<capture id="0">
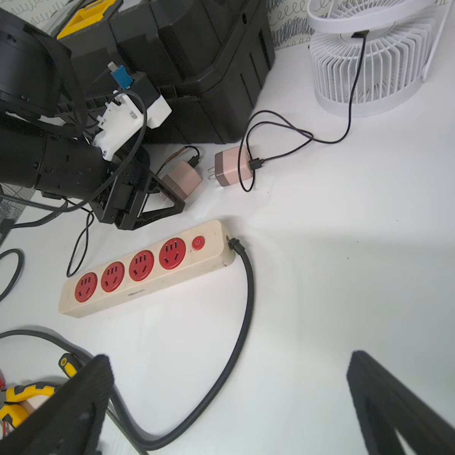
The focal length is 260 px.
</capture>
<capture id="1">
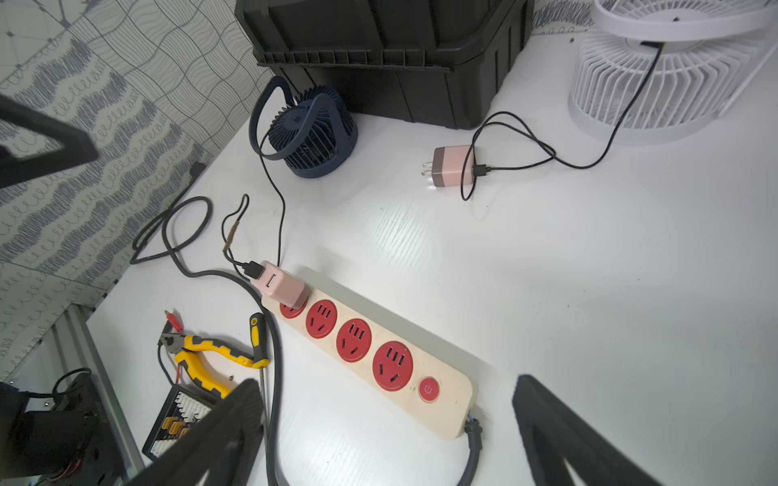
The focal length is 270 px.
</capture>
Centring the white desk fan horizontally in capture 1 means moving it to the left.
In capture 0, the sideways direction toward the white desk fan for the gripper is right.
